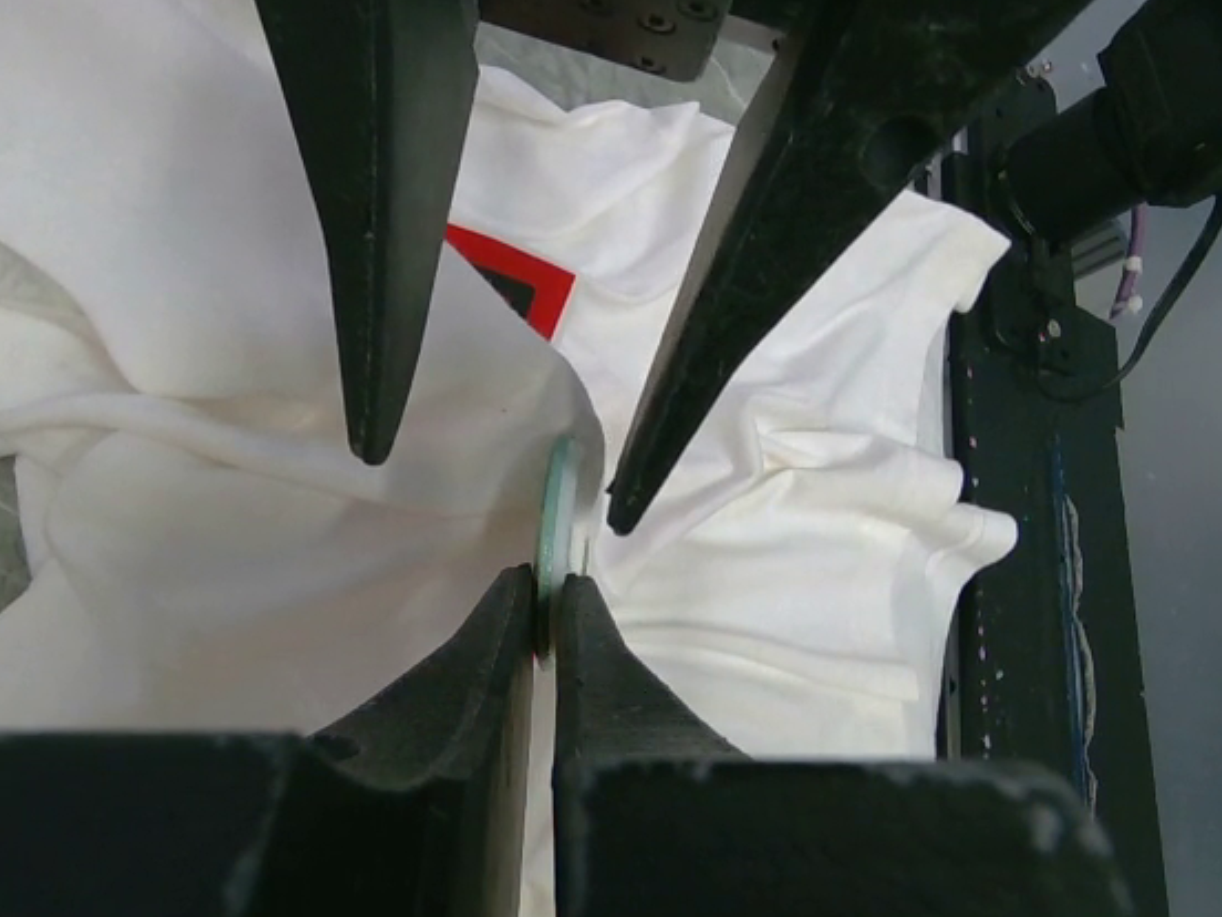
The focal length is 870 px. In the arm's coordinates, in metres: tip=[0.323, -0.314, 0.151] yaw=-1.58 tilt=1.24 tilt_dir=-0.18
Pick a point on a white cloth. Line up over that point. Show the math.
White cloth: pixel (202, 475)
Going straight down, the gripper lands at: (382, 669)
Error right in the picture ≈ -0.057 m
Error up in the picture ≈ 0.032 m
Picture right, in the arm's axes = (cos(yaw), sin(yaw)) = (cos(-1.58), sin(-1.58)) = (-0.009, -1.000)
Picture up, in the arm's axes = (-sin(yaw), cos(yaw)) = (1.000, -0.009)
Move = error right × picture right + error up × picture up = -0.057 × (-0.009, -1.000) + 0.032 × (1.000, -0.009) = (0.033, 0.057) m
Goal = tip + move = (0.323, -0.314) + (0.033, 0.057) = (0.356, -0.257) m
Distance to move = √(0.033² + 0.057²) = 0.066 m
Already lined up (within 0.02 m)? 0.066 ≥ 0.02, so no
